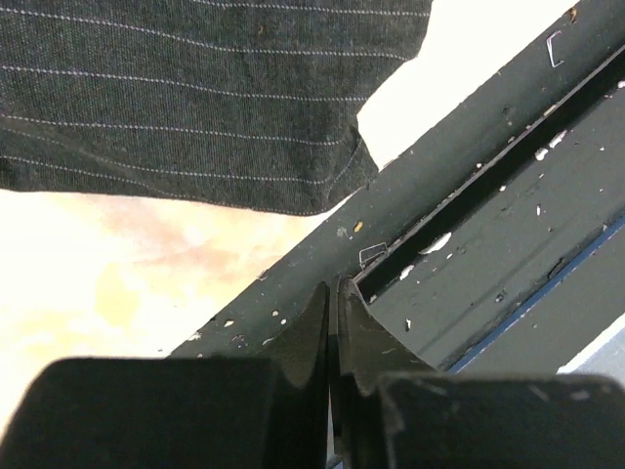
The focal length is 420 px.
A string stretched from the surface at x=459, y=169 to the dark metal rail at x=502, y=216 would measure 1.2 in.
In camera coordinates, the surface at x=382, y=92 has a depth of 5.8 in.
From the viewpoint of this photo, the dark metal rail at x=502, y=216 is 7.0 in away.
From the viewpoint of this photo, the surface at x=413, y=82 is 5.9 in away.
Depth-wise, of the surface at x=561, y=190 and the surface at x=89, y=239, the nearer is the surface at x=89, y=239.
